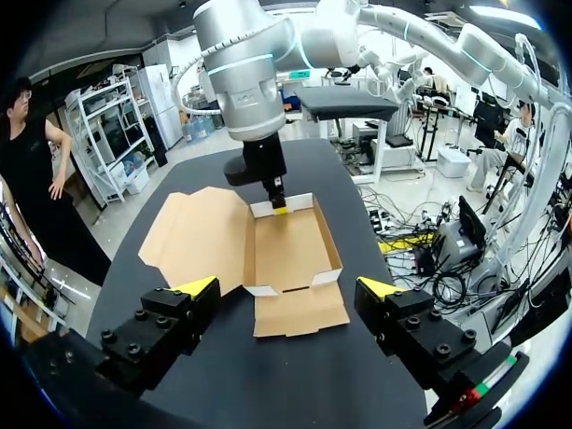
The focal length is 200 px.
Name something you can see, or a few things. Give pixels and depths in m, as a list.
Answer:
- box (287, 252): 0.360 m

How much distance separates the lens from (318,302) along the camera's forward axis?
0.917ft

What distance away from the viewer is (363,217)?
396mm

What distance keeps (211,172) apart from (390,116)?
4.344 feet

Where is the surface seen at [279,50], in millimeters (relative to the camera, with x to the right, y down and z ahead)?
(-10, -227, 204)

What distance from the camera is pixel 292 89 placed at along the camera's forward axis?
3.906 meters

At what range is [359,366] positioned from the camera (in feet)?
0.639

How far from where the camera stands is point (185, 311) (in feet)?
0.230

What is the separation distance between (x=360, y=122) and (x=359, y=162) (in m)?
0.706

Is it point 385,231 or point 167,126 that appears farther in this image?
point 167,126

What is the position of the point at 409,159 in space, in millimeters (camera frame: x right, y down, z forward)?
(1230, -540, 1639)

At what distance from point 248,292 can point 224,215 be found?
14.9cm

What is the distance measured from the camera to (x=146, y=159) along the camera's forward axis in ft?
9.055

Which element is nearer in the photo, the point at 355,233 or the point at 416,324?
the point at 416,324

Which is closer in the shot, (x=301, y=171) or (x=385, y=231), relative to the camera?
(x=301, y=171)

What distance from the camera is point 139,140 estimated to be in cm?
253.3

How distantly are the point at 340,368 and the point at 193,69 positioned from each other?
18.085 ft

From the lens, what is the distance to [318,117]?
1.220 meters
